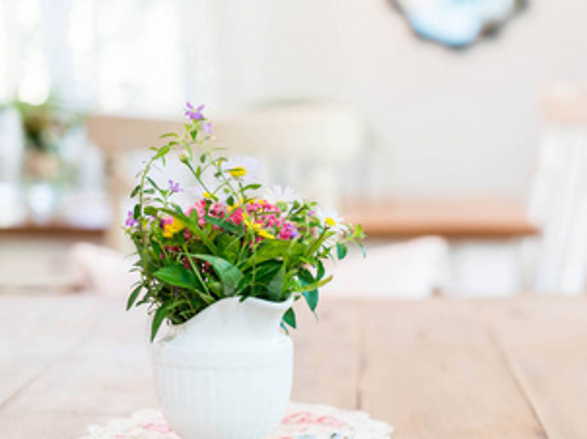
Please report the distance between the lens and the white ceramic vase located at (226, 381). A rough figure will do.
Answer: The white ceramic vase located at (226, 381) sits about 1.62m away.
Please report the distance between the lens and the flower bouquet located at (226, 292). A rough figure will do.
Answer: The flower bouquet located at (226, 292) sits about 1.60m away.
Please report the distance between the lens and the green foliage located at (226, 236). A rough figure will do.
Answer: The green foliage located at (226, 236) sits about 1.59m away.
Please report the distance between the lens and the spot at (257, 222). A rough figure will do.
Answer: The spot at (257, 222) sits about 1.59m away.
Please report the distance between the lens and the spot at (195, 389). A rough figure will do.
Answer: The spot at (195, 389) sits about 1.63m away.
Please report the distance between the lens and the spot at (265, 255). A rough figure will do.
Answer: The spot at (265, 255) sits about 1.59m away.
